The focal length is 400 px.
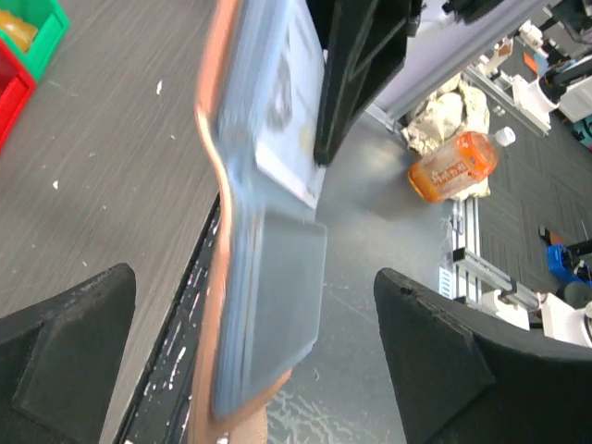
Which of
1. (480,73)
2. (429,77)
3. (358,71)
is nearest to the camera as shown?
(358,71)

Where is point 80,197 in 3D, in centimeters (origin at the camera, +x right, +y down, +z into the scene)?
(-27.0, -3.1, 47.6)

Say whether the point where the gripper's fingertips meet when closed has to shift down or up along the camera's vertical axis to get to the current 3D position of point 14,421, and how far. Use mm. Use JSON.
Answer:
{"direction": "down", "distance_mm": 19}

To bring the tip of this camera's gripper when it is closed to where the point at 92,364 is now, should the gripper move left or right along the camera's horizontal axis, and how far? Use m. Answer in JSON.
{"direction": "left", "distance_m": 0.040}

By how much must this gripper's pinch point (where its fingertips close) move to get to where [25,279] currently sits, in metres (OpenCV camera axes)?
(-0.279, 0.044, 0.260)

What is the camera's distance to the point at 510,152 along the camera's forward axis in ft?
10.947

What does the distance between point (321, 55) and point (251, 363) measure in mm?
126

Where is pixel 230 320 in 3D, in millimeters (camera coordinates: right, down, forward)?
(-18, 26, 106)

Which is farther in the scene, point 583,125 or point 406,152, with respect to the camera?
point 583,125

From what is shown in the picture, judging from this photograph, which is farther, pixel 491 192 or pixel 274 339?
pixel 491 192

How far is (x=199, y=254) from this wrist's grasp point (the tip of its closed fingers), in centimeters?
41.0

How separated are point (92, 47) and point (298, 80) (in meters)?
0.563

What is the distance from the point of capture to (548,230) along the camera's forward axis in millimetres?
3150

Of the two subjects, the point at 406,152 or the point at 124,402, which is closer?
the point at 124,402

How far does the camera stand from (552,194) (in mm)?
3476

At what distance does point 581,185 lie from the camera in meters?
3.894

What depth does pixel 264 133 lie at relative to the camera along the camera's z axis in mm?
119

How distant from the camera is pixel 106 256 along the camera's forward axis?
46.8 cm

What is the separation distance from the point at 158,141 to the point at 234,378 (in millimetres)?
525

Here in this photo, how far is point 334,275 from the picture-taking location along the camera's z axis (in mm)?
661

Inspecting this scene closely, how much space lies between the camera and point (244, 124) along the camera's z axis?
0.112 metres

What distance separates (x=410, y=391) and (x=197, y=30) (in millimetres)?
742

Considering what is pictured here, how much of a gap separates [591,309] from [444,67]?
587 millimetres

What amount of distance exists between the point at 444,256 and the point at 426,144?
0.254 metres

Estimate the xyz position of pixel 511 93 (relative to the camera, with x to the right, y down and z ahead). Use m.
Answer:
(0.696, -0.417, 1.364)

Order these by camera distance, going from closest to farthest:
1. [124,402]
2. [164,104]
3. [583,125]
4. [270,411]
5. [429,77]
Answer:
[124,402] → [270,411] → [164,104] → [429,77] → [583,125]

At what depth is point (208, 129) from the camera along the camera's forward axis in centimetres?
11.2
